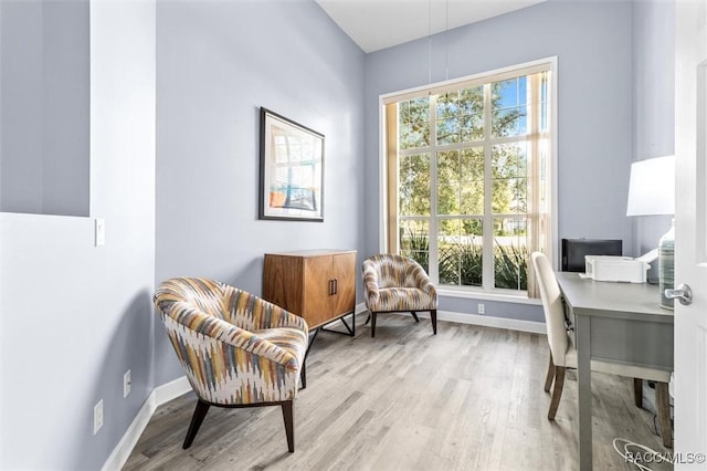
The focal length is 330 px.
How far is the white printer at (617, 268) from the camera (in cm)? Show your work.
Edges: (585, 264), (650, 267)
Physical size ≈ 37.7 cm
Size in the image = √((650 − 585)² + (267 − 264)²) = 65 px
Distance from the camera = focal length × physical size / size in the image = 330 × 37.7 / 65 = 191.4 cm
